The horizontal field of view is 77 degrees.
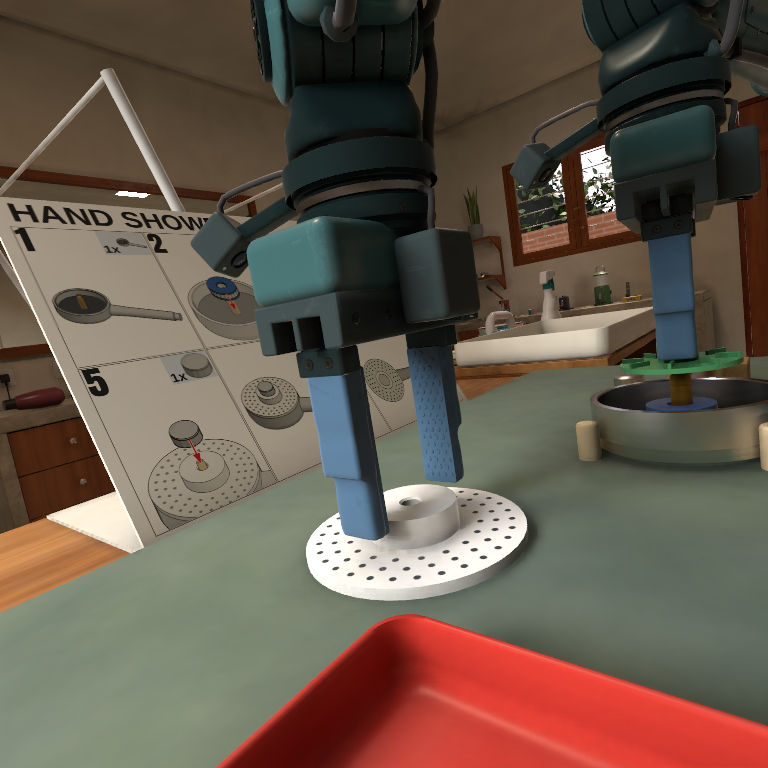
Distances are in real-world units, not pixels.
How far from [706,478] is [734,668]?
150mm

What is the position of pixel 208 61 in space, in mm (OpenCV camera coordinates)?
(-1078, -1982, 2976)

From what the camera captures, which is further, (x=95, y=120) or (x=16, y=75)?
(x=95, y=120)

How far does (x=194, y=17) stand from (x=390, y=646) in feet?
10.855

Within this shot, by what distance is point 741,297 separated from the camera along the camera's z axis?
3.504 m

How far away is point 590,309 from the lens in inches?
144.33

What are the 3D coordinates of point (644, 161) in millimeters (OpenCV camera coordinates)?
(137, -117, 255)

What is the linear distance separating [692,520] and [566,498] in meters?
0.060

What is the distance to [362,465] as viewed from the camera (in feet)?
0.654

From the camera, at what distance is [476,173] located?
4.549m

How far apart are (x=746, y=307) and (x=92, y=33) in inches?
175.43

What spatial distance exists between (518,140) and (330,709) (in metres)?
4.840

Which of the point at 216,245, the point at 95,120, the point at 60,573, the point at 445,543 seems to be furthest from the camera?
the point at 95,120

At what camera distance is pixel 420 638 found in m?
0.143

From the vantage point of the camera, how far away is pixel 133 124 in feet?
1.723

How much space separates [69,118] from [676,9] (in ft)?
2.111

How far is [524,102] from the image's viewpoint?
4.162 metres

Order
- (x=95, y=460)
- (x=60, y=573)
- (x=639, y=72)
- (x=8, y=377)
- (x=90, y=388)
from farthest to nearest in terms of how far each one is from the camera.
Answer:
1. (x=8, y=377)
2. (x=95, y=460)
3. (x=90, y=388)
4. (x=60, y=573)
5. (x=639, y=72)

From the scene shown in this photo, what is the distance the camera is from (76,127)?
2571 mm

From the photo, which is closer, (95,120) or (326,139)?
(326,139)

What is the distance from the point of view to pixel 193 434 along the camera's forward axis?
0.366 metres

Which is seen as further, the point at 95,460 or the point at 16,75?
the point at 16,75

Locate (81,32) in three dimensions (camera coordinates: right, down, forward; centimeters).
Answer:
(-158.8, -184.6, 254.3)
